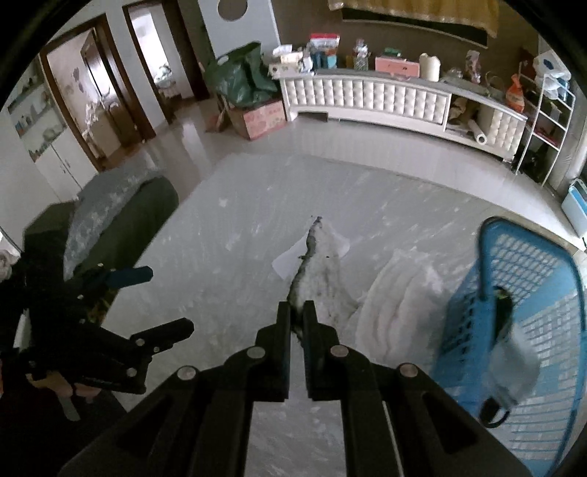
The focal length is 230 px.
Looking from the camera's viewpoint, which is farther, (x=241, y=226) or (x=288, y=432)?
(x=241, y=226)

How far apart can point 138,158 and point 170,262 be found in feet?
7.609

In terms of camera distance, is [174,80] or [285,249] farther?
[174,80]

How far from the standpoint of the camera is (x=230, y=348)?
24.6 cm

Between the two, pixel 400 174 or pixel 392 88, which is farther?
pixel 392 88

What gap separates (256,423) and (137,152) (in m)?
2.832

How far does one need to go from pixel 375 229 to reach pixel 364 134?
1.190 metres

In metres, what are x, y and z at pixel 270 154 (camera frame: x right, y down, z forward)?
(-0.054, -0.212, 0.469)

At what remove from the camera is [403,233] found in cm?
29.8

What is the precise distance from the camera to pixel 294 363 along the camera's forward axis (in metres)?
0.227

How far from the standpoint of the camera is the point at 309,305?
11.2 cm

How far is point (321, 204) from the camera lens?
35.5cm

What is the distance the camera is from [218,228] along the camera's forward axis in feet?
1.190

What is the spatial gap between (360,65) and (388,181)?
112.7 cm

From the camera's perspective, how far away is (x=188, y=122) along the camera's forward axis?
6.742 feet

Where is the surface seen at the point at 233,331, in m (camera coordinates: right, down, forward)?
(-0.077, 0.102, 0.259)

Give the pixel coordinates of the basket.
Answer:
[532,312]

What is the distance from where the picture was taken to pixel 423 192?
1.103 ft

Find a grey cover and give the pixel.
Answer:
(101, 208)

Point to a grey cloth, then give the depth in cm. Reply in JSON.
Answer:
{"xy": [323, 272], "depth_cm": 13.4}
